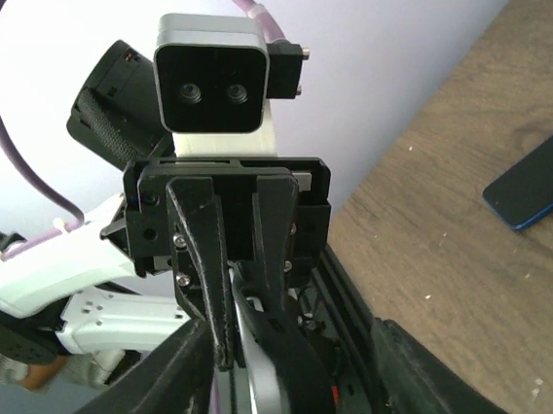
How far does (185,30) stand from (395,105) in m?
0.614

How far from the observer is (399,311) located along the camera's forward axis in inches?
17.60

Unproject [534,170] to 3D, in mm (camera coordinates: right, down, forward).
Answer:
(266, -38, 382)

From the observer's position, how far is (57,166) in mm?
629

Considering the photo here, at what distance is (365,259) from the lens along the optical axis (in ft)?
1.795

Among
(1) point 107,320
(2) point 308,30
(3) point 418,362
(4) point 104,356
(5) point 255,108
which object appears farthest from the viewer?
(4) point 104,356

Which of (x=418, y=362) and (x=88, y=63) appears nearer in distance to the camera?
(x=418, y=362)

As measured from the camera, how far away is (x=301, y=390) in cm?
8.5

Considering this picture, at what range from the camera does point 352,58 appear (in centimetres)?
64.3

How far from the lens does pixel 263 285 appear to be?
13.2cm

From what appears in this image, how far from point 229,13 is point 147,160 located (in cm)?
48.5

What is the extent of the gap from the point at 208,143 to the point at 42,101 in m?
0.533

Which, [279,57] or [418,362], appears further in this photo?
[279,57]

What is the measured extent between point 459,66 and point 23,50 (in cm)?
66.2

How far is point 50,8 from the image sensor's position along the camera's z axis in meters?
0.539

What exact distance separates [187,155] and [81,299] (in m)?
0.323

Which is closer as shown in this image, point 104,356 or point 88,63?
point 88,63

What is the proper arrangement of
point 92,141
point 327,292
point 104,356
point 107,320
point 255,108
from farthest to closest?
point 104,356 > point 327,292 > point 107,320 > point 92,141 > point 255,108

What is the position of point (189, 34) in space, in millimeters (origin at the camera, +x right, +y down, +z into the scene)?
(-32, -64, 140)

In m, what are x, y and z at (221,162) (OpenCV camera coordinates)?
(-0.027, -0.022, 0.186)

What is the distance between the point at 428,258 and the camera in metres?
0.451

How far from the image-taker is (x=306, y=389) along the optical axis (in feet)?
0.282

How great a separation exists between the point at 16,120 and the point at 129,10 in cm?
24.5
